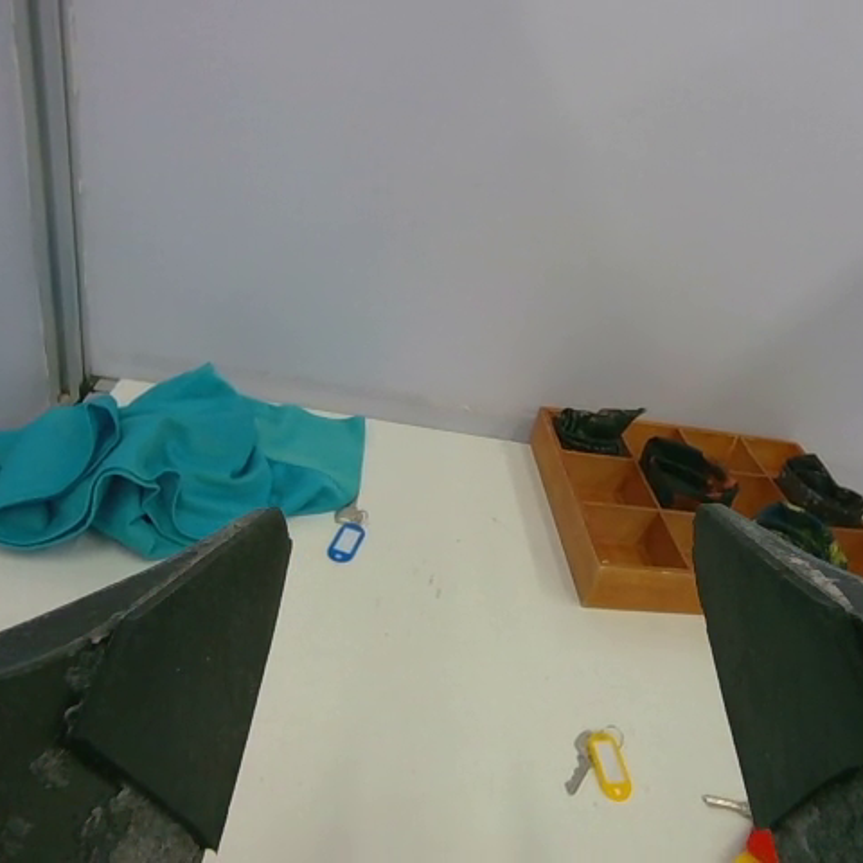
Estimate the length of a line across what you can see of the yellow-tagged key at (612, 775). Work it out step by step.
True size ≈ 4.6 cm
Opposite edges: (598, 732), (621, 800)
Size in the image = √((621 - 598)² + (800 - 732)²) = 72 px
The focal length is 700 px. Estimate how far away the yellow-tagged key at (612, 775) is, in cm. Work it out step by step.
Depth = focal length · true size / size in the image = 700 · 4.6 / 72 = 44.7 cm
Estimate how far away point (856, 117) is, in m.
0.671
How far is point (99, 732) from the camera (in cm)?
7.8
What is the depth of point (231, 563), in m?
0.117
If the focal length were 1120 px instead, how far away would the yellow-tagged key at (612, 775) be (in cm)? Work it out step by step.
Depth = focal length · true size / size in the image = 1120 · 4.6 / 72 = 71.6 cm
